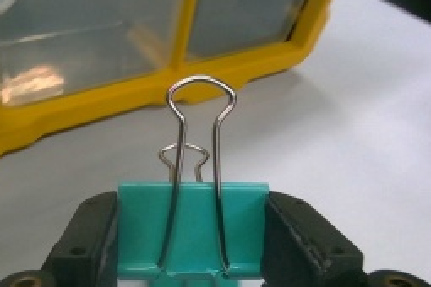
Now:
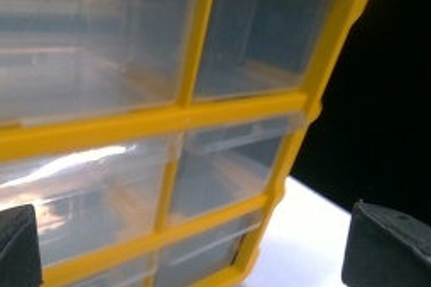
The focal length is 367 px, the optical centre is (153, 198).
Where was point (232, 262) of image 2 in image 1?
[288, 37]
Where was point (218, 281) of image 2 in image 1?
[272, 53]
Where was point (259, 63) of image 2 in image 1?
out of view
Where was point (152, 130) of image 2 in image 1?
out of view
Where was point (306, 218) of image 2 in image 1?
[374, 24]
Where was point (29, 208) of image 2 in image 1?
on the gripper
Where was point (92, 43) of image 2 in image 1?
out of view
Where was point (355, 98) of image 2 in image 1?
out of view
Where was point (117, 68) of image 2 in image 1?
out of view
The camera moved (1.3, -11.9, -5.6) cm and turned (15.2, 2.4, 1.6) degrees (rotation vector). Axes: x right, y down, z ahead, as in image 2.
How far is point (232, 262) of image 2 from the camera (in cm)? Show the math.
Match in image 1: (288, 37)
Lens distortion: small
Corrected for the turn = (288, 37) rotated by (-15.2, -2.4, -1.6) degrees = (259, 142)
Disparity in y = 142 - 262 = -120 px
Pixels from centre = 142 - 198 = -56 px
Depth = (focal length × move down - pixels from centre × move ahead) / disparity = (367 × (-11.9) - (-56) × (-5.6)) / (-120) = (-4367.3 - 313.6) / (-120) = -4680.9 / (-120) = 39.0 cm
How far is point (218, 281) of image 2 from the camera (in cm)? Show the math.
Match in image 1: (272, 53)
Lens distortion: small
Corrected for the turn = (272, 53) rotated by (-15.2, -2.4, -1.6) degrees = (246, 155)
Disparity in y = 155 - 281 = -126 px
Pixels from centre = 155 - 198 = -43 px
Depth = (focal length × move down - pixels from centre × move ahead) / disparity = (367 × (-11.9) - (-43) × (-5.6)) / (-126) = (-4367.3 - 240.8) / (-126) = -4608.1 / (-126) = 36.6 cm
